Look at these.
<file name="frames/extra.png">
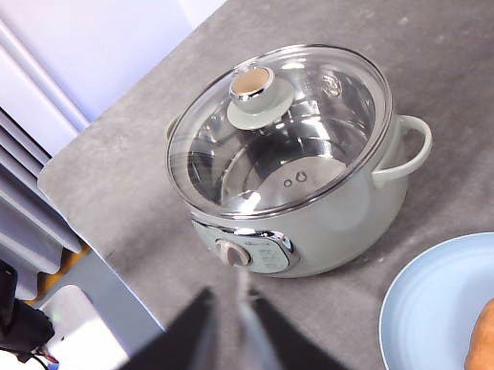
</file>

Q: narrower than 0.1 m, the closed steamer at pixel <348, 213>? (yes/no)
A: no
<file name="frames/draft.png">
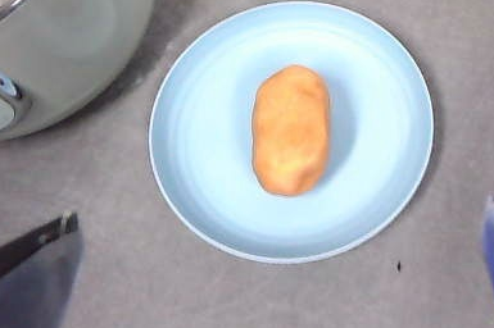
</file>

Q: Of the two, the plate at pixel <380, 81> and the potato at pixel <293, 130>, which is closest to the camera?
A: potato
